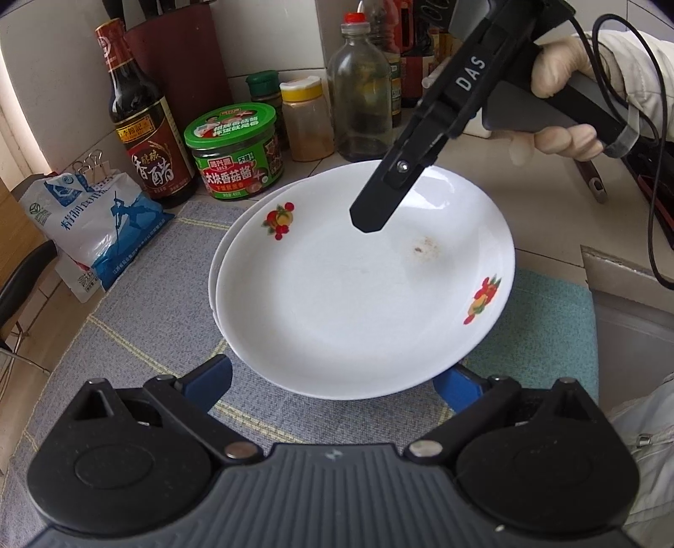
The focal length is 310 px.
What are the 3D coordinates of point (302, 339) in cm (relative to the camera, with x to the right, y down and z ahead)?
(-1.9, 3.3, 18.7)

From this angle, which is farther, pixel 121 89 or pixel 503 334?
pixel 121 89

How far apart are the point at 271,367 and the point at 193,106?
33.9 cm

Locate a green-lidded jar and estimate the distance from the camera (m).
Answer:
[234,152], 0.286 m

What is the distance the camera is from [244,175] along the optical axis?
31.0cm

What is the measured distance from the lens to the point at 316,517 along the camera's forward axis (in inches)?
1.68

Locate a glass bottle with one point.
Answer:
[360,93]

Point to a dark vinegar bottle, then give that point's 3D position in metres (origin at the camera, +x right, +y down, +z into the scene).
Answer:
[143, 127], at (-0.203, -0.167, 0.262)

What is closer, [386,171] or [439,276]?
[386,171]

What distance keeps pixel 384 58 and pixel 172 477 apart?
356 mm

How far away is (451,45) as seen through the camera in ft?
1.62

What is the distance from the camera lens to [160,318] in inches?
9.47

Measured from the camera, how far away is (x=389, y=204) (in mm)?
143

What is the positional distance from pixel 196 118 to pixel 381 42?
25.4 cm

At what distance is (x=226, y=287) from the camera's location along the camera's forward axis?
0.605 ft

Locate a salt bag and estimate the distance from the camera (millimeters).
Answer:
(93,224), 252 millimeters

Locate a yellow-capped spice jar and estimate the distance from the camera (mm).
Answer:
[306, 122], 332 mm

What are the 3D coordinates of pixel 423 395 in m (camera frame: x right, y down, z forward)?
(0.053, 0.067, 0.178)

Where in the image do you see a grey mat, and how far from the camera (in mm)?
(105, 346), 228 mm

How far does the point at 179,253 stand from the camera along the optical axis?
28.7 centimetres

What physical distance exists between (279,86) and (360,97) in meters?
0.10

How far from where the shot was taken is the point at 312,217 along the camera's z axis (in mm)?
239

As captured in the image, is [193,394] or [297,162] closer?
[193,394]
